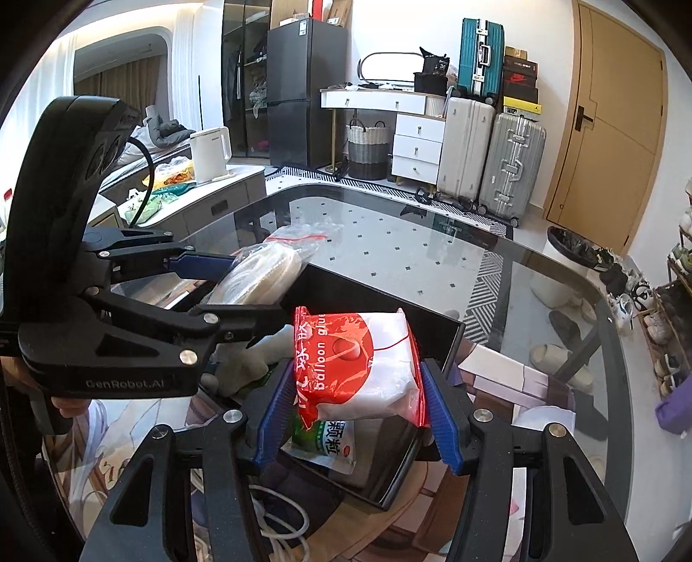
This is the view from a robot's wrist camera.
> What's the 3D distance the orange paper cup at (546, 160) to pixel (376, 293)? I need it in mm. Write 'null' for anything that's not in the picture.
null
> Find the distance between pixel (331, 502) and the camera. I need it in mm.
135
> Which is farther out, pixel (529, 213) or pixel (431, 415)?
pixel (529, 213)
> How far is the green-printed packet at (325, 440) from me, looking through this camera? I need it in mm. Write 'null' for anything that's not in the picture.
121
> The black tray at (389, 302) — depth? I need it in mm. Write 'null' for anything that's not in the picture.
175
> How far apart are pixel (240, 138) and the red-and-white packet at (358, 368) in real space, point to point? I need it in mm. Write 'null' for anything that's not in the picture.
3091
